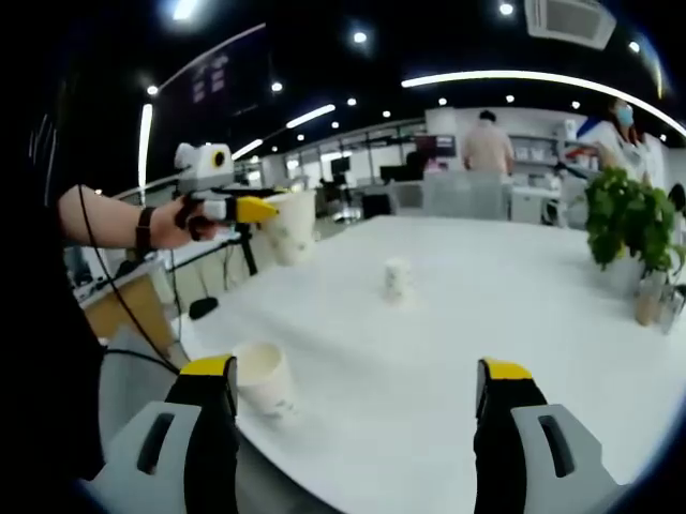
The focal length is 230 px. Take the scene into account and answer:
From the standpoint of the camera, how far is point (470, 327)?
346mm

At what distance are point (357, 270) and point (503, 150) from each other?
82.64 inches

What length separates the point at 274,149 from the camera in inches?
204.75

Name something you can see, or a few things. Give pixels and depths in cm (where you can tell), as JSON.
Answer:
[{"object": "table", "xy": [515, 300], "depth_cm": 38.0}, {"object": "potted plant", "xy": [632, 220]}]

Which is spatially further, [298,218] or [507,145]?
[507,145]

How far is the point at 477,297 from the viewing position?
1.391 ft

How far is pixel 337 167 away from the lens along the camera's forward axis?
185.25 inches

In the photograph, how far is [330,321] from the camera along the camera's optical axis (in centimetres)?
42.9

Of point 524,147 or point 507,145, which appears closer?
point 507,145

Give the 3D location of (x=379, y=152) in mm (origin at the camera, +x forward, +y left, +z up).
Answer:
(5287, -670, 2735)

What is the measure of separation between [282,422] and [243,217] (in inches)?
9.94

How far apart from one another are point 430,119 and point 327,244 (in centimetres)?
486.4

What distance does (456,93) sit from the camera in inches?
138.16

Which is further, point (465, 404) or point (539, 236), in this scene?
point (539, 236)

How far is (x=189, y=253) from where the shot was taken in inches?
22.67

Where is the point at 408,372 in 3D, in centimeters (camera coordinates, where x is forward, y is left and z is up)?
(28.5, -7.7, -15.6)

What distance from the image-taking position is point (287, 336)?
1.307 feet

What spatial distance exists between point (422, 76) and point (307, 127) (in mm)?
3386
